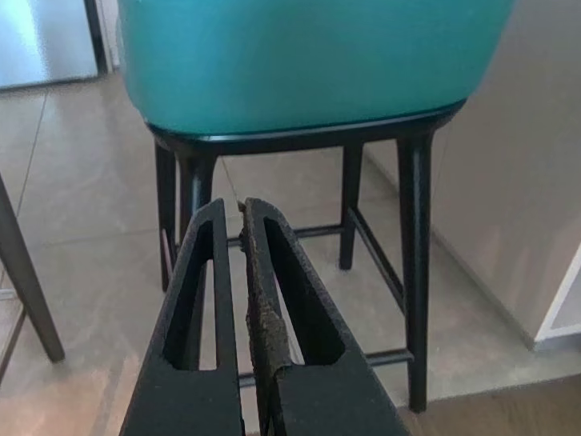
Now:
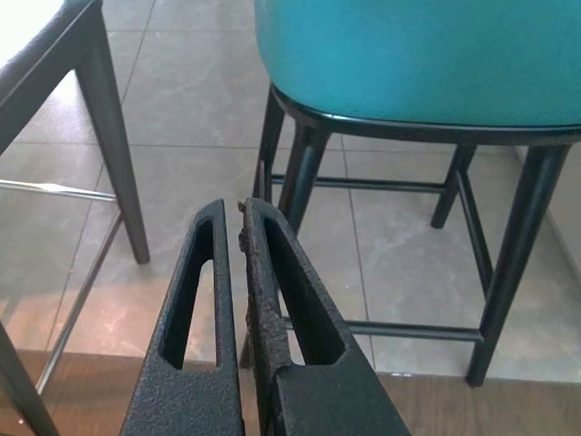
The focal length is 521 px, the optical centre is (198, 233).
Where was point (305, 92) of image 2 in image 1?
[178, 118]
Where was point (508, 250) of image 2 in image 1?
[409, 257]
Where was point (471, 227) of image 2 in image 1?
[375, 255]
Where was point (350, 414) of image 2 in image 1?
on the gripper
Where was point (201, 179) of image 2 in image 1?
[108, 267]
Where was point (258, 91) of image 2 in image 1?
[154, 178]
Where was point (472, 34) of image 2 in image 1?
[313, 29]
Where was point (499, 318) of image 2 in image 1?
[421, 329]
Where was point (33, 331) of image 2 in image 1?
out of view
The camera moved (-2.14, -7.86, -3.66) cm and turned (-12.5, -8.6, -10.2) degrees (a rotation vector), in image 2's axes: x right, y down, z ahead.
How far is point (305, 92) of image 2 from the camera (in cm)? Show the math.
In image 1: (178, 118)
Lens distortion: small
With the camera's turn undone = (178, 118) rotated by (12.5, 8.6, 10.2) degrees = (291, -5)
Disparity in y = -5 - 92 = -97 px
Pixels from centre = -5 - 233 = -238 px
Depth = (focal length * move down - pixels from centre * move ahead) / disparity = (521 * (-7.86) - (-238) * (-3.66)) / (-97) = (-4095.06 - 871.08) / (-97) = -4966.14 / (-97) = 51.2 cm
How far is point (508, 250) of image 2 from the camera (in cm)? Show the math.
In image 1: (409, 257)
Lens distortion: small
With the camera's turn undone = (409, 257) rotated by (12.5, 8.6, 10.2) degrees = (510, 188)
Disparity in y = 188 - 250 = -62 px
Pixels from centre = 188 - 233 = -45 px
Depth = (focal length * move down - pixels from centre * move ahead) / disparity = (521 * (-7.86) - (-45) * (-3.66)) / (-62) = (-4095.06 - 164.7) / (-62) = -4259.76 / (-62) = 68.7 cm
